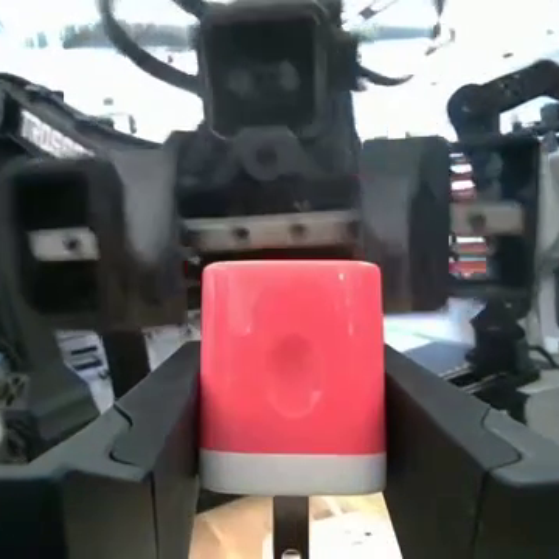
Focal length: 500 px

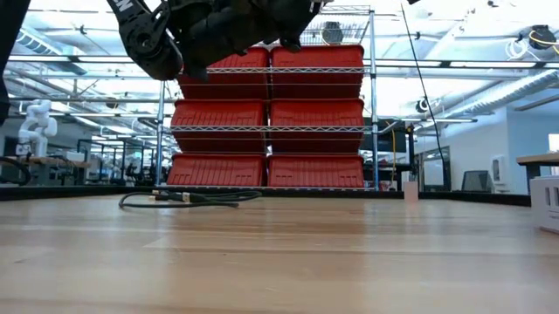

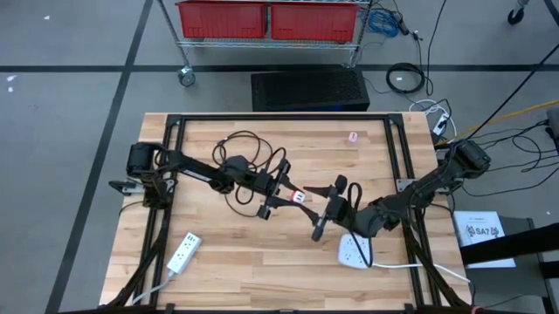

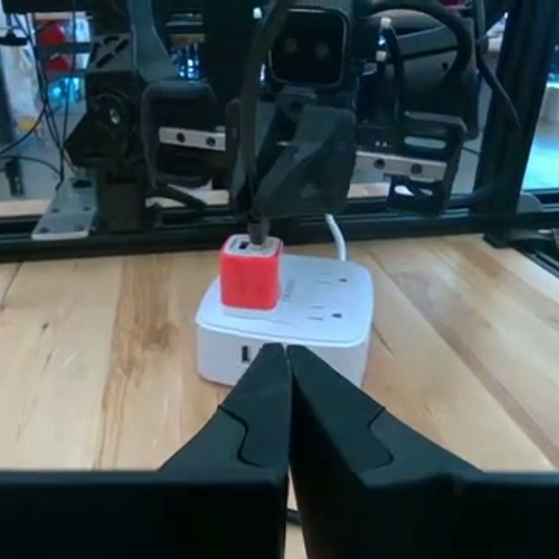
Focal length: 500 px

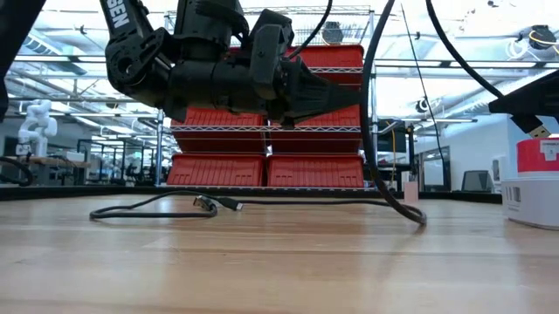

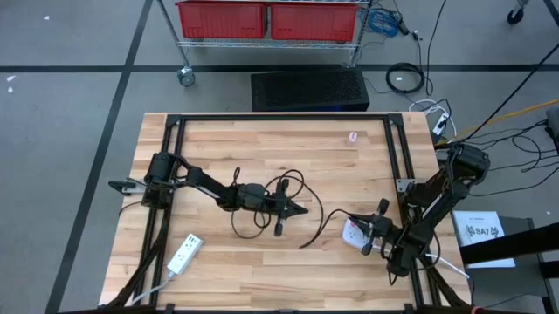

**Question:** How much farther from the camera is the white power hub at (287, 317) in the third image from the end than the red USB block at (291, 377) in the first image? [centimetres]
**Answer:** 19.0

